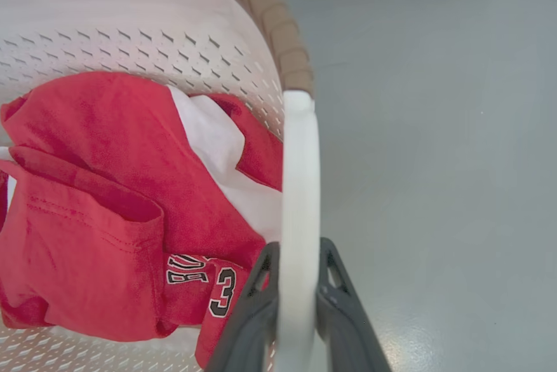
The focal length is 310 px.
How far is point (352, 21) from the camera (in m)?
0.23
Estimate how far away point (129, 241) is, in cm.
17.2
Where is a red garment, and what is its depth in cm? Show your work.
Location: (127, 245)
Opposite edges: (100, 336), (152, 82)
Size in pixels = √((152 - 100)² + (336 - 82)²) = 259 px
Actual size ≈ 15.7 cm
Distance = focal length · actual size / size in pixels = 310 · 15.7 / 259 = 18.8 cm
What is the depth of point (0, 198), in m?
0.21
